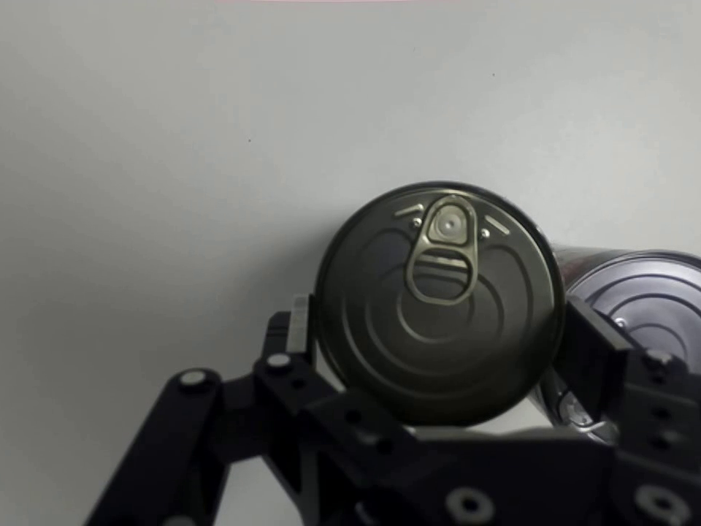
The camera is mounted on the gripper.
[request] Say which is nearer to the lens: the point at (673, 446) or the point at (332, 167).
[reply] The point at (673, 446).
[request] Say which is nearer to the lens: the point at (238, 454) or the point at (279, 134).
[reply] The point at (238, 454).
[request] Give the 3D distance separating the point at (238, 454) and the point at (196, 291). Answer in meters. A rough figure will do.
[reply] 0.17 m.
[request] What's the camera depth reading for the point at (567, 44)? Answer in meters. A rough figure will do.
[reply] 0.26 m.
